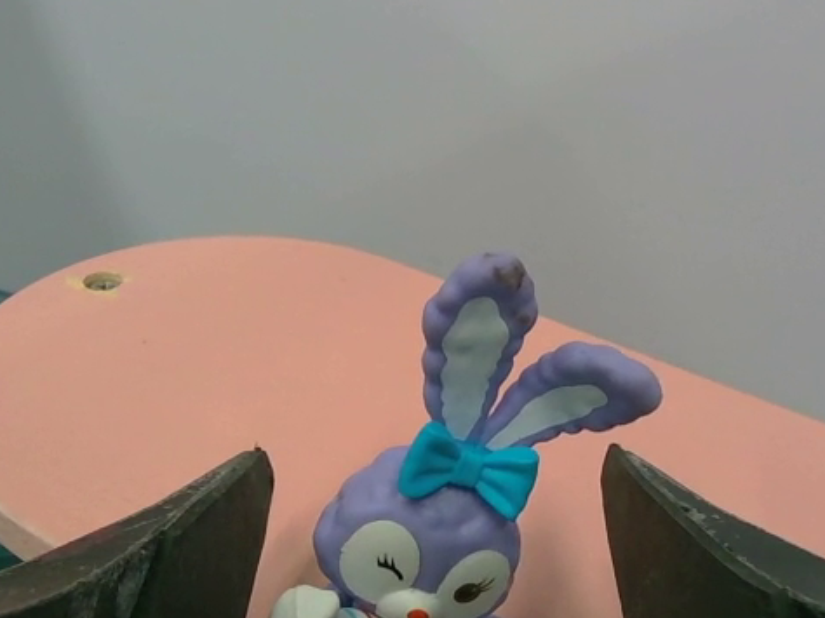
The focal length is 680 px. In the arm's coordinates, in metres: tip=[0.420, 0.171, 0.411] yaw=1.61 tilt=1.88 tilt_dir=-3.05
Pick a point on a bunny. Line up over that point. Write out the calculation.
Bunny: at (416, 537)
Spot straight below the gripper: (416, 566)
Offset right in the image ≈ -0.004 m
Offset up in the image ≈ -0.038 m (measured in the arm's xy plane; from this camera angle, the point appears above the landing spot)
Image right, in the arm's axes = (cos(yaw), sin(yaw)) = (cos(1.61), sin(1.61)) = (-0.039, 0.999)
Image up, in the arm's axes = (-sin(yaw), cos(yaw)) = (-0.999, -0.039)
Move = offset right × image right + offset up × image up = -0.004 × (-0.039, 0.999) + (-0.038) × (-0.999, -0.039) = (0.038, -0.003) m
Goal = tip + move = (0.420, 0.171) + (0.038, -0.003) = (0.458, 0.168) m
Distance to move = √(0.038² + (-0.003)²) = 0.038 m
Lined up before the move (within 0.02 m)? 0.038 ≥ 0.02, so no
